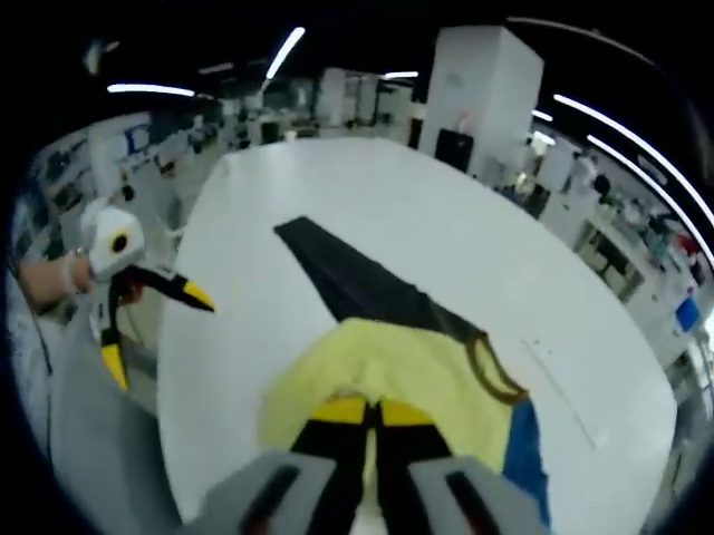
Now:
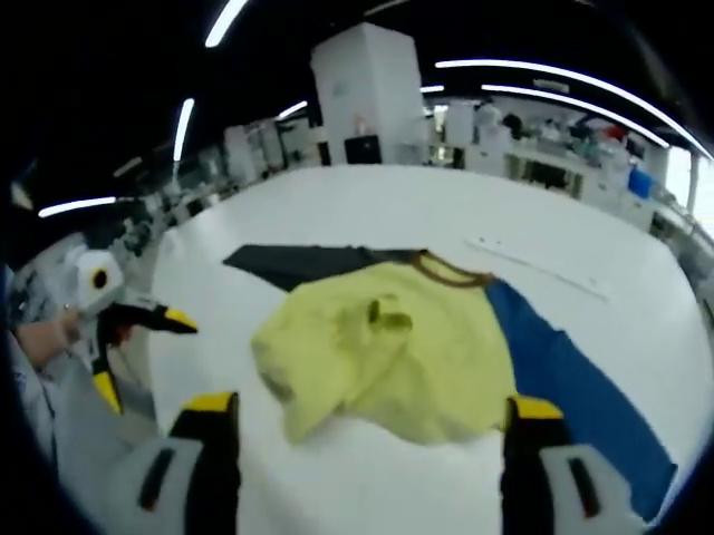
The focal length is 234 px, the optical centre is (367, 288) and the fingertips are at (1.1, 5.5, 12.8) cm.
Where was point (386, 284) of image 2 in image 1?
[431, 362]
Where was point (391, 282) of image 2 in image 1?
[436, 361]
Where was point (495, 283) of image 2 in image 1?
[525, 404]
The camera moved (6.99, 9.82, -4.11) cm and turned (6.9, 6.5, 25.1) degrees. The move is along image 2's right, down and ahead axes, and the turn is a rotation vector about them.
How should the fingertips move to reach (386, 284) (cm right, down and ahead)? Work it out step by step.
Same point in image 1: (431, 362)
Lens distortion: small
Corrected for the turn = (431, 362) rotated by (-6.9, -6.5, -25.1) degrees = (437, 361)
Disparity in y = 361 - 284 = 77 px
Pixels from centre = 361 - 288 = 73 px
Depth = (focal length · move down - pixels from centre · move ahead) / disparity = (234 · 9.82 - 73 · (-4.11)) / 77 = (2297.88 - (-300.03)) / 77 = 2597.91 / 77 = 33.7 cm
Right of the camera = (x - centre x) · depth / focal length = (386 - 367) · 33.7 / 234 = 2.7 cm
Down from the camera = (y - centre y) · depth / focal length = (284 - 288) · 33.7 / 234 = -0.6 cm
Offset = (right, down, depth) - fingertips = (2.7, -0.6, 33.7) - (1.1, 5.5, 12.8) = (1.6, -6.1, 20.9) cm
Would closing now pinch that exact spot? no
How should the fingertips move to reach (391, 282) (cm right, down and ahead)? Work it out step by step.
Same point in image 1: (436, 361)
Lens distortion: small
Corrected for the turn = (436, 361) rotated by (-6.9, -6.5, -25.1) degrees = (441, 358)
Disparity in y = 358 - 282 = 76 px
Pixels from centre = 358 - 288 = 70 px
Depth = (focal length · move down - pixels from centre · move ahead) / disparity = (234 · 9.82 - 70 · (-4.11)) / 76 = (2297.88 - (-287.7)) / 76 = 2585.58 / 76 = 34.0 cm
Right of the camera = (x - centre x) · depth / focal length = (391 - 367) · 34.0 / 234 = 3.5 cm
Down from the camera = (y - centre y) · depth / focal length = (282 - 288) · 34.0 / 234 = -0.9 cm
Offset = (right, down, depth) - fingertips = (3.5, -0.9, 34.0) - (1.1, 5.5, 12.8) = (2.4, -6.4, 21.2) cm
Would closing now pinch that exact spot? no
